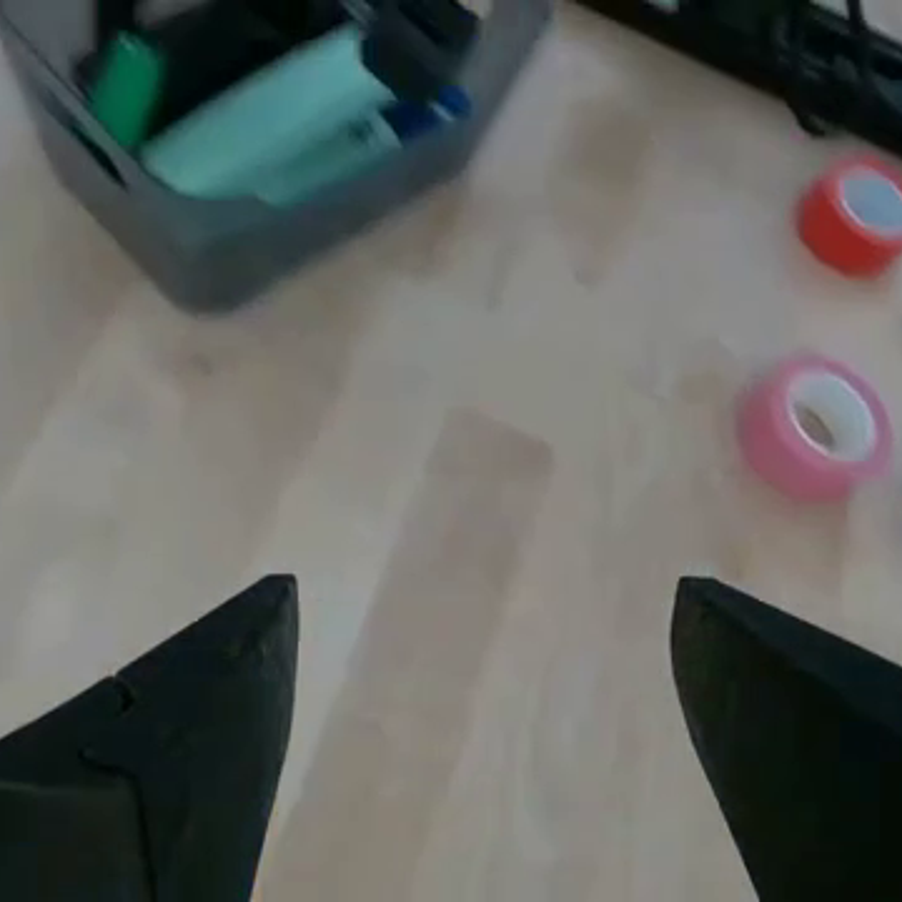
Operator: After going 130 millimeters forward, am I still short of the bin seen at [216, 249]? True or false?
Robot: True.
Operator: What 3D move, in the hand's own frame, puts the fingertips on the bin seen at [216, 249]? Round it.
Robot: Left 8 centimeters, up 3 centimeters and forward 21 centimeters.
